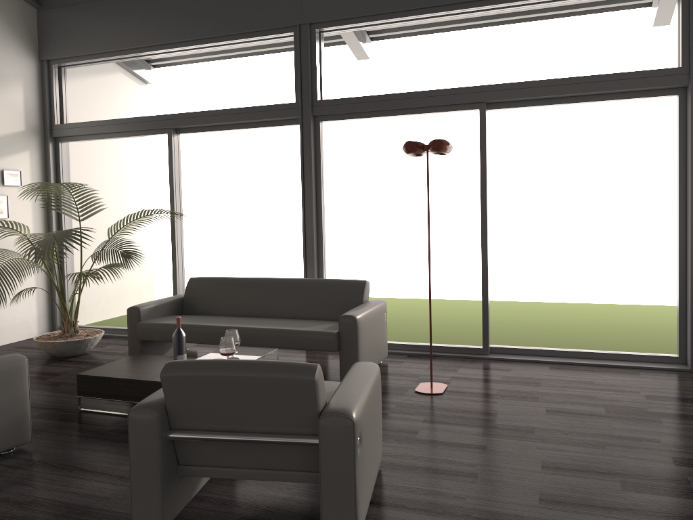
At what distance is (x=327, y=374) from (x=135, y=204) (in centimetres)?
461

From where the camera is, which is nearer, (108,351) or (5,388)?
(5,388)

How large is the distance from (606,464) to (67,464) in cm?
279

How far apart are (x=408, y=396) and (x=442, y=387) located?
0.31m

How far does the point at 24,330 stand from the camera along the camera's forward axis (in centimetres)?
650

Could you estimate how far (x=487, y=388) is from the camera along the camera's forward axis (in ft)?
14.3

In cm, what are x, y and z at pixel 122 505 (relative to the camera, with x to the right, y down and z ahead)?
(-101, 122, 271)

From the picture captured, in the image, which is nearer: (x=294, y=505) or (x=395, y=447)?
(x=294, y=505)

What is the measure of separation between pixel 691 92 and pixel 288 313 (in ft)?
12.0

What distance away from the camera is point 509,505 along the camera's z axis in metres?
2.63

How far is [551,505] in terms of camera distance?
103 inches

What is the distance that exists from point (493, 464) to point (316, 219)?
3.16m

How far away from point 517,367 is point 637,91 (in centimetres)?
243

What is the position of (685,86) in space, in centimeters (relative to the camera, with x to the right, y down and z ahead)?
(264, -117, 468)

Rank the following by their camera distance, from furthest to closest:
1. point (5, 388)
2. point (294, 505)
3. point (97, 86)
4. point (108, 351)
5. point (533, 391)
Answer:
1. point (97, 86)
2. point (108, 351)
3. point (533, 391)
4. point (5, 388)
5. point (294, 505)

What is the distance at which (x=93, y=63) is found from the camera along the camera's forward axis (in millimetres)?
6669

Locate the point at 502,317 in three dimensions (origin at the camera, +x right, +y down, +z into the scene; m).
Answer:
(1.86, 0.97, 7.14)

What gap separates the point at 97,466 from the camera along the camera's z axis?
10.3 feet

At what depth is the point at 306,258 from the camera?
574cm

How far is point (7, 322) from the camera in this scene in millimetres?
6305

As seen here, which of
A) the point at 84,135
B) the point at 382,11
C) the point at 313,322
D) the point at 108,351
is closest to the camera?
the point at 313,322

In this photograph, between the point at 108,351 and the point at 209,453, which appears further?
the point at 108,351

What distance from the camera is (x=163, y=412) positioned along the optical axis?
2434 mm
